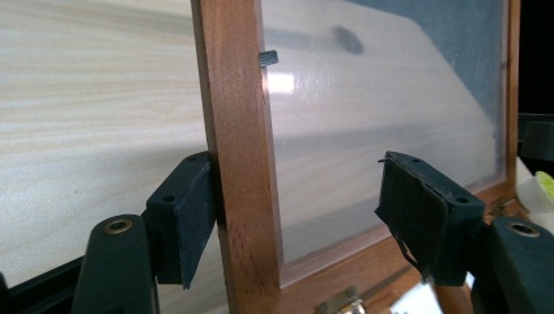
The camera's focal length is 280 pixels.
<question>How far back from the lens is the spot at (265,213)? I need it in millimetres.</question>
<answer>Roughly 90 millimetres.</answer>
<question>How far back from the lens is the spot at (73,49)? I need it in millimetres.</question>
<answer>Roughly 171 millimetres.</answer>
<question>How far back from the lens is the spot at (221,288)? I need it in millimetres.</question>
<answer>Roughly 145 millimetres.</answer>
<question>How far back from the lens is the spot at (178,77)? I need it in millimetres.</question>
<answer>Roughly 198 millimetres.</answer>
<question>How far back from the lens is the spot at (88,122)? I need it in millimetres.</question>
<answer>Roughly 154 millimetres.</answer>
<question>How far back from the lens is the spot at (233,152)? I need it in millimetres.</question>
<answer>Roughly 85 millimetres.</answer>
